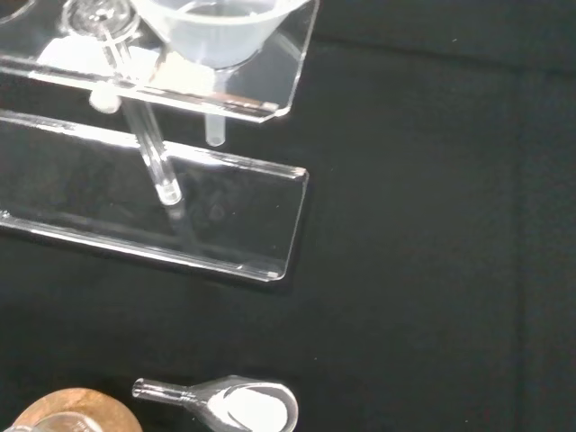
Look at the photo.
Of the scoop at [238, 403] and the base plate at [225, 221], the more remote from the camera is the base plate.
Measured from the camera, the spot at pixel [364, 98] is 48 centimeters away.
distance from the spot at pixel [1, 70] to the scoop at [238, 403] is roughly 23 centimeters
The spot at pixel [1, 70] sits 25 centimeters from the camera.
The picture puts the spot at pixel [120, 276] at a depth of 40 centimeters.
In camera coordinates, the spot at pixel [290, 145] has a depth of 45 centimeters.
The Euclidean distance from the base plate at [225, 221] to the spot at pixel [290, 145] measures 9 centimeters.
